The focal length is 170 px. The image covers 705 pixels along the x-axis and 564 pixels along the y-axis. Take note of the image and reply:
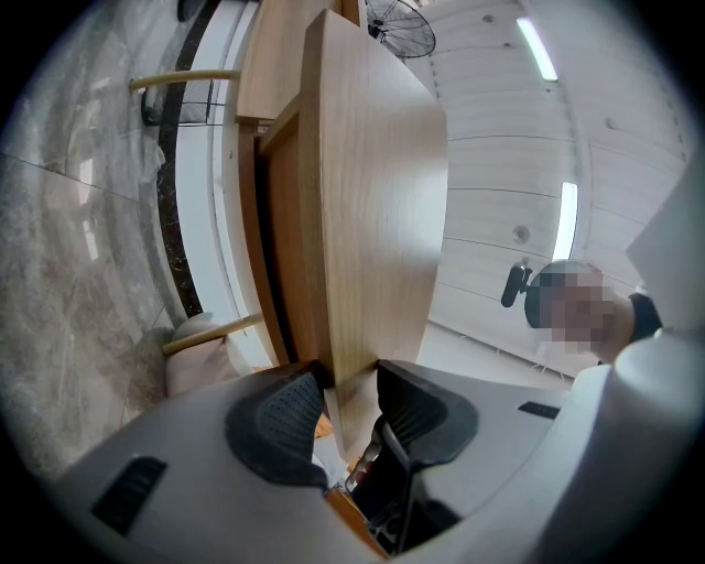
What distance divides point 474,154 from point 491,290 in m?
1.874

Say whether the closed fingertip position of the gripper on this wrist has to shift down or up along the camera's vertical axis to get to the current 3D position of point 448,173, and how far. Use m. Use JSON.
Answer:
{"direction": "up", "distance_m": 1.606}

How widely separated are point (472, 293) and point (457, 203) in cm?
133.8

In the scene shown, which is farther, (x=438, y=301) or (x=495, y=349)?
(x=438, y=301)

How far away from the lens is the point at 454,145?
5.596 ft

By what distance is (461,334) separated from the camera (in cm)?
225.8

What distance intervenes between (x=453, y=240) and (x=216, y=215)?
2.671m

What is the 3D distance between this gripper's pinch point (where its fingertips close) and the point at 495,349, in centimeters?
294.0

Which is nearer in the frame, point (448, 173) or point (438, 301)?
point (448, 173)

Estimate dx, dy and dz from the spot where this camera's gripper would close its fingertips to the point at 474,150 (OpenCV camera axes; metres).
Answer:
(1.608, -1.803, 1.437)

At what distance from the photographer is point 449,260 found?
7.602 ft

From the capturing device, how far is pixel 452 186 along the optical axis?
195.4 centimetres

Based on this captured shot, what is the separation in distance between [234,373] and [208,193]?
2.693 ft

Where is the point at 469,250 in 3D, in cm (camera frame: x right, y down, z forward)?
(167.8, -45.7, 205.5)

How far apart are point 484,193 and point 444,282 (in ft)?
4.710

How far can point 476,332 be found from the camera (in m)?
2.131

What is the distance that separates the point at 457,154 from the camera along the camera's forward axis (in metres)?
1.727

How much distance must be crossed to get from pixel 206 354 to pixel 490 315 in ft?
9.816

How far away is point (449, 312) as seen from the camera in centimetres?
253.5

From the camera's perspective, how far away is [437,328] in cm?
249.5

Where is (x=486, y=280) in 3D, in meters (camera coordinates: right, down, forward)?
(1.905, -0.033, 1.981)

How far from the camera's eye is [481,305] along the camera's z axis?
210.1 cm

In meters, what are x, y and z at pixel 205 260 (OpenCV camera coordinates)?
(-0.762, -0.116, 0.701)
